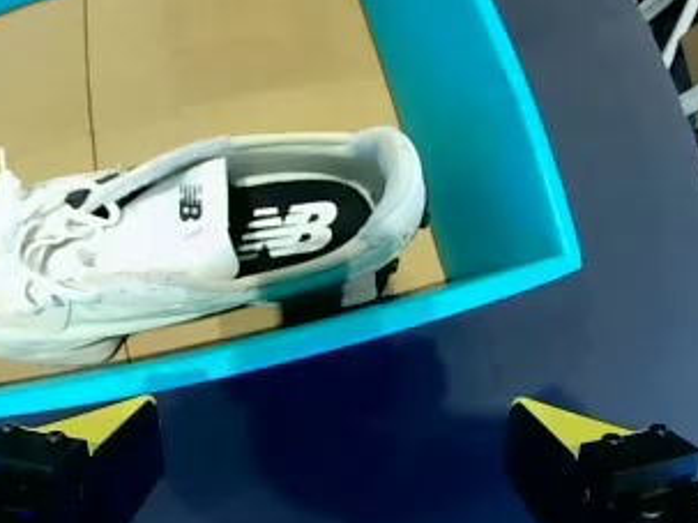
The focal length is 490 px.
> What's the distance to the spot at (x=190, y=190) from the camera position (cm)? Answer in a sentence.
Relative to the camera, the spot at (x=190, y=190) sits at a depth of 19.7 centimetres.
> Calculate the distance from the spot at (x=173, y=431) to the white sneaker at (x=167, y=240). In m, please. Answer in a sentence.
The distance from the spot at (x=173, y=431) to the white sneaker at (x=167, y=240) is 0.150 metres.
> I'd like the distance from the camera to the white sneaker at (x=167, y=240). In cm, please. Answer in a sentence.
From the lens, the white sneaker at (x=167, y=240) is about 19.2 centimetres away.
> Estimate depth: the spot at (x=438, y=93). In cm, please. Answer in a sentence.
The spot at (x=438, y=93) is at a depth of 26.2 centimetres.
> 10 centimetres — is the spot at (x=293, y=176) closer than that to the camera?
No.
